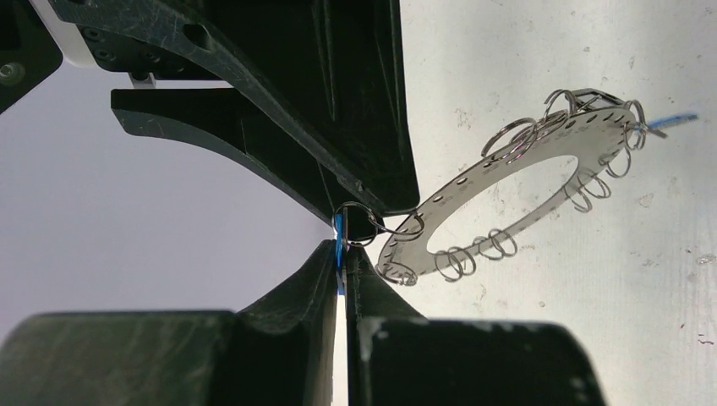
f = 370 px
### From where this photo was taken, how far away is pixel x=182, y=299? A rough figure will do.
Depth: 26 inches.

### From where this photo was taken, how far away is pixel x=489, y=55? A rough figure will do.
Depth: 18 inches.

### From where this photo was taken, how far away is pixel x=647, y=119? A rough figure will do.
Depth: 12 inches.

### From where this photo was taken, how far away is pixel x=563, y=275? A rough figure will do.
Depth: 14 inches.

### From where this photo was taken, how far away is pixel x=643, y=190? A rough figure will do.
Depth: 12 inches.

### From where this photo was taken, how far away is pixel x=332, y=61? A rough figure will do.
Depth: 5 inches.

